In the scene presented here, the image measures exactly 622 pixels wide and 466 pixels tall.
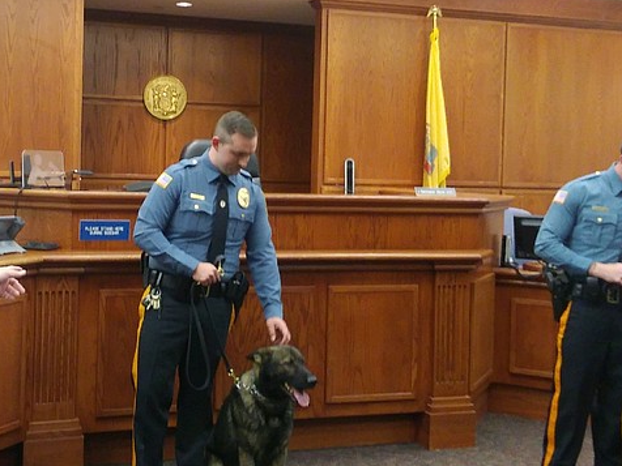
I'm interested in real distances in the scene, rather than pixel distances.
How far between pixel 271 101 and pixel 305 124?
44 cm

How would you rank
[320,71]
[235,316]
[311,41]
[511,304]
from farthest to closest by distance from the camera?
[311,41] > [320,71] > [511,304] > [235,316]

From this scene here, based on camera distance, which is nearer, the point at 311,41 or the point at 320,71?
the point at 320,71

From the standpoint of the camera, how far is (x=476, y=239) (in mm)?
4857

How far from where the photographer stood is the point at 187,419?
3507mm

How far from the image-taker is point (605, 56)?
7.84 metres

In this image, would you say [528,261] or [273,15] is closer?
[528,261]

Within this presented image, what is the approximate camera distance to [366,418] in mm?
4646

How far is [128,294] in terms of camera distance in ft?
13.1

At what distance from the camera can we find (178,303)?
3308 mm

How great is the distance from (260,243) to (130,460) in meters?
1.42

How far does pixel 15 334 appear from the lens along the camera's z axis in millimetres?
3673

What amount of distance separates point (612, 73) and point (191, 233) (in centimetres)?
576

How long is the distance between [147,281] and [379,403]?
1.75 metres

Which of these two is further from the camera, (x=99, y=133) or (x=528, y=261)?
(x=99, y=133)

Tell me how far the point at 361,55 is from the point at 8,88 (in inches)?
116

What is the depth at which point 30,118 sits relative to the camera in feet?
20.2

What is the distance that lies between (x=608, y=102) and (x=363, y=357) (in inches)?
179

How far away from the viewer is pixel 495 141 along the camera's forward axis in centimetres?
761

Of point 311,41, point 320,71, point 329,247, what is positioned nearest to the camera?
point 329,247

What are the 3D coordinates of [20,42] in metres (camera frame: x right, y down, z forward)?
(-2.21, -1.45, 6.08)

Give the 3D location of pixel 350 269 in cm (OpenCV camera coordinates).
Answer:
(21, 19, 447)

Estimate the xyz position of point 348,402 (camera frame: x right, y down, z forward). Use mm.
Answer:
(192, 901, 4504)
